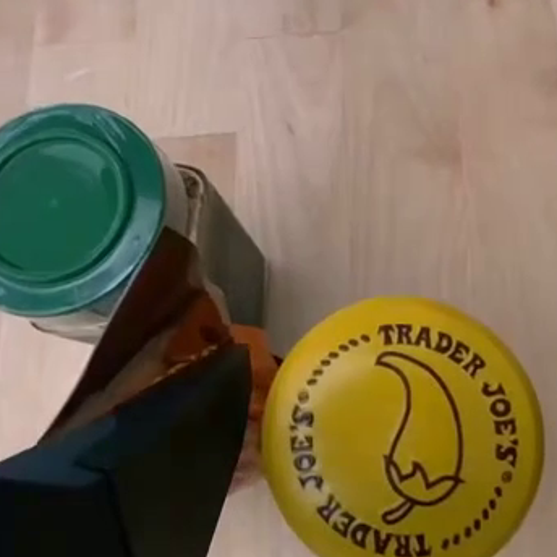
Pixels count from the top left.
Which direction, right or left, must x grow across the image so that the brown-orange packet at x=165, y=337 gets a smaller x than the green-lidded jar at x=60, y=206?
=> left
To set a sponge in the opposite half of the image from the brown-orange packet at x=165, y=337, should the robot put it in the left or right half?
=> right
